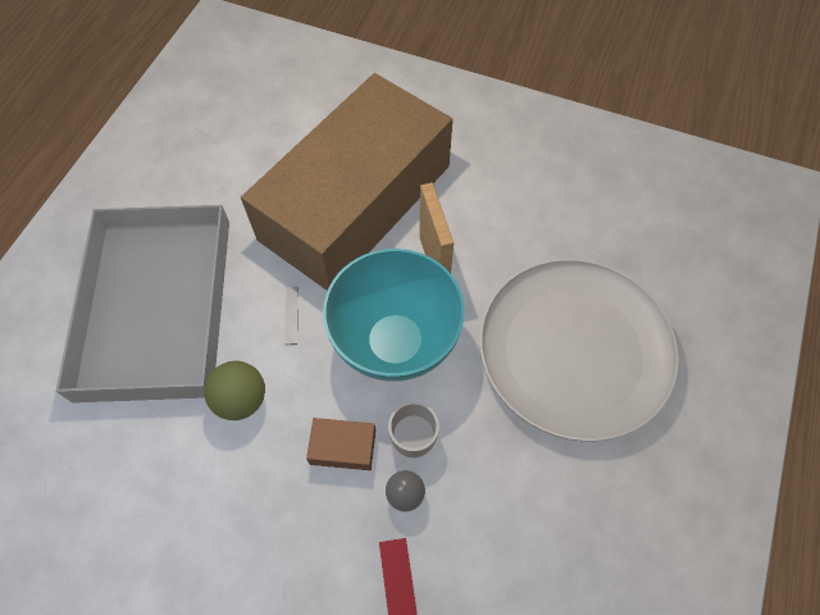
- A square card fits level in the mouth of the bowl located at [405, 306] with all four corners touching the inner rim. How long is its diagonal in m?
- 0.150 meters
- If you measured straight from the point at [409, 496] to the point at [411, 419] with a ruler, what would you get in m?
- 0.098 meters
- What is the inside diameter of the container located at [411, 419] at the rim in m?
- 0.049 meters
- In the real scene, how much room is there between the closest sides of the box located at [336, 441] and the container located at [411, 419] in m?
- 0.016 meters
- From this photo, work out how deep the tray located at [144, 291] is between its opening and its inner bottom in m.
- 0.038 meters
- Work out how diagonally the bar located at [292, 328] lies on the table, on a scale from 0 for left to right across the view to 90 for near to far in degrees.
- 87°
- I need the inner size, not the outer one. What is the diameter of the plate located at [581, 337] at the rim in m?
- 0.226 meters
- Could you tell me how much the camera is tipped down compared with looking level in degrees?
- 64°
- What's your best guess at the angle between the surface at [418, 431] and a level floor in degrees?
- 0°
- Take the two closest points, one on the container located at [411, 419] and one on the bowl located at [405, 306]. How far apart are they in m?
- 0.024 meters
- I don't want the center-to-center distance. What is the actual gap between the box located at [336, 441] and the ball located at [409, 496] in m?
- 0.025 meters
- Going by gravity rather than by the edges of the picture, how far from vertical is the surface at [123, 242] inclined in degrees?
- 90°
